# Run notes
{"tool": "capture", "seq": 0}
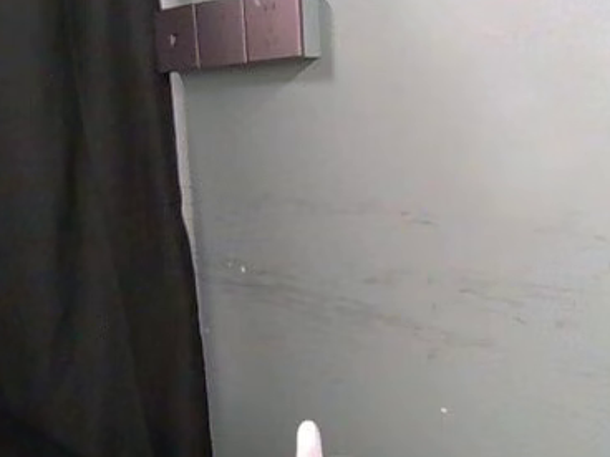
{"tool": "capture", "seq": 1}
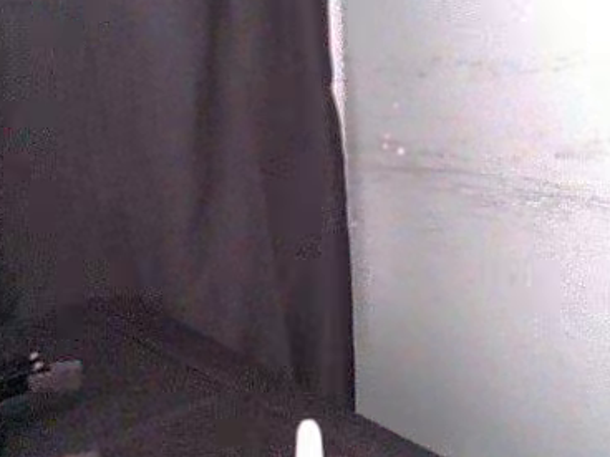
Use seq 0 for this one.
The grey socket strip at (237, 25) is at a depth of 844 mm.
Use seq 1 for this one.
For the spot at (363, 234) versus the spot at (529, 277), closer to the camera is the spot at (529, 277).
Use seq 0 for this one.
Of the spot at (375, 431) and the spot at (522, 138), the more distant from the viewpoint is the spot at (375, 431).
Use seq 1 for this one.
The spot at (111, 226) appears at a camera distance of 877 mm.
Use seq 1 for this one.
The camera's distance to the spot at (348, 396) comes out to 1024 mm.
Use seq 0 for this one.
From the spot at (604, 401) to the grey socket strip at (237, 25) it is 618 mm.
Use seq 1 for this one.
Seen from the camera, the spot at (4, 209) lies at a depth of 800 mm.
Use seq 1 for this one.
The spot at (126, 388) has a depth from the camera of 650 mm.
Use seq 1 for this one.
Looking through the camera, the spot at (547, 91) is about 707 mm away.
